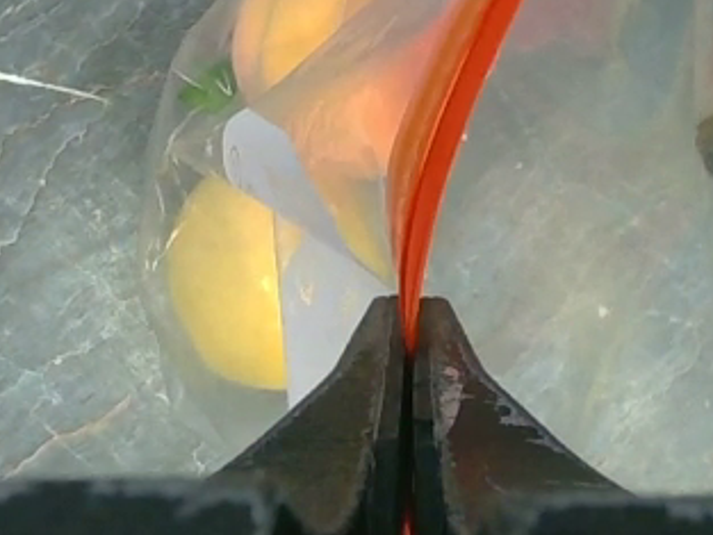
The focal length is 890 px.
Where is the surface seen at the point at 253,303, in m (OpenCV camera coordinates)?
(-0.039, 0.013, 0.347)

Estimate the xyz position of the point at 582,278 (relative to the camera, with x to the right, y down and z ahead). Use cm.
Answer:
(9.5, 0.5, 37.0)

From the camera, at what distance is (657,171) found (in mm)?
365

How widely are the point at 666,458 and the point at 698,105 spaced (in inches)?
6.11

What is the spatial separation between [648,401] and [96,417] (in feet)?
0.751

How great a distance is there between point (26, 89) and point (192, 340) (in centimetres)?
11.3

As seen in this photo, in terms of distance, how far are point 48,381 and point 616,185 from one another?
0.240 m

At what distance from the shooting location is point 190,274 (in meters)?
0.351

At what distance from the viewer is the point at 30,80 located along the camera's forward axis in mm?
334

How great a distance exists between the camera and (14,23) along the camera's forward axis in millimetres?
330

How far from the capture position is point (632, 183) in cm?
36.5

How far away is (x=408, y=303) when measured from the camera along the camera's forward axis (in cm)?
13.5

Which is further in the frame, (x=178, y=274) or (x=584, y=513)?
(x=178, y=274)

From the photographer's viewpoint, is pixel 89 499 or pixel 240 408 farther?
pixel 240 408

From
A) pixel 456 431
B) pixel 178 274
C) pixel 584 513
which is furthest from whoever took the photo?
pixel 178 274

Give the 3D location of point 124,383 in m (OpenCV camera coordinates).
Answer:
(-0.090, 0.045, 0.359)

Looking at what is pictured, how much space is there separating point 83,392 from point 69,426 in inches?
0.57

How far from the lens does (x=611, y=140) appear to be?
0.361m

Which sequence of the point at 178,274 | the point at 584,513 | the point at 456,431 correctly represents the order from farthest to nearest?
1. the point at 178,274
2. the point at 456,431
3. the point at 584,513

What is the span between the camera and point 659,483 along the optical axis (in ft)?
1.284

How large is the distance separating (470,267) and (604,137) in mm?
78

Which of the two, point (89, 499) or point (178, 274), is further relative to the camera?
point (178, 274)

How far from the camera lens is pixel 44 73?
0.334 metres
